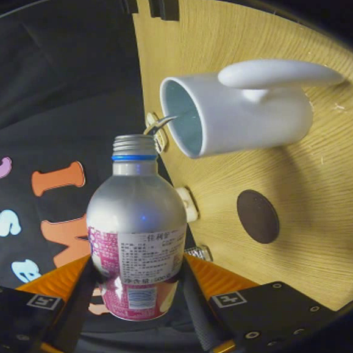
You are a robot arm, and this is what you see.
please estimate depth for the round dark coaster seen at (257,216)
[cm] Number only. 21.4
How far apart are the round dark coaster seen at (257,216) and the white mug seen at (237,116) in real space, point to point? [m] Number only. 0.160
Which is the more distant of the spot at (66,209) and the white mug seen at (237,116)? spot at (66,209)
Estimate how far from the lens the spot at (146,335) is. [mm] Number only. 713
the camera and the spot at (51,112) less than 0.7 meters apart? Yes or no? No.
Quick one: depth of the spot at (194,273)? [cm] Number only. 10.7
